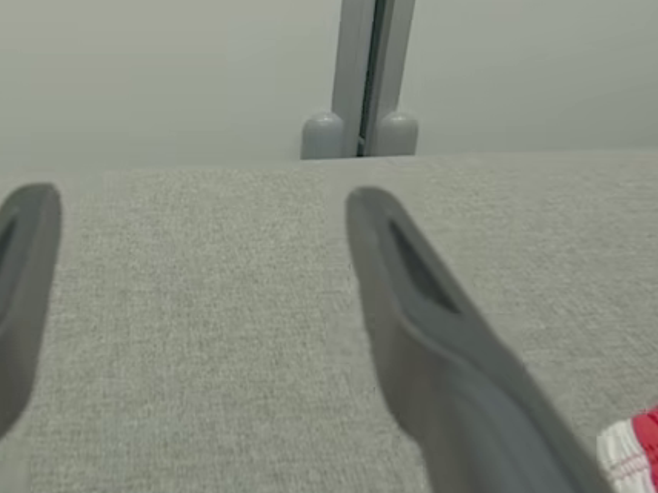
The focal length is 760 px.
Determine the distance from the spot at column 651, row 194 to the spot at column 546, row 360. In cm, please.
Approx. 15.2 centimeters
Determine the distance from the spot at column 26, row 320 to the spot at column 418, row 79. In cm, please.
Approx. 63.9 centimeters
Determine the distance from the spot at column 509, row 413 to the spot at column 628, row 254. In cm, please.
Approx. 28.0 centimeters
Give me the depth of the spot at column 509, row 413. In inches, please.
Approx. 2.9 inches
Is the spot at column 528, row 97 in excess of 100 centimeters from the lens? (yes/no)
No
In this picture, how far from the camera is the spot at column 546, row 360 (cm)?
Approx. 27.5 centimeters
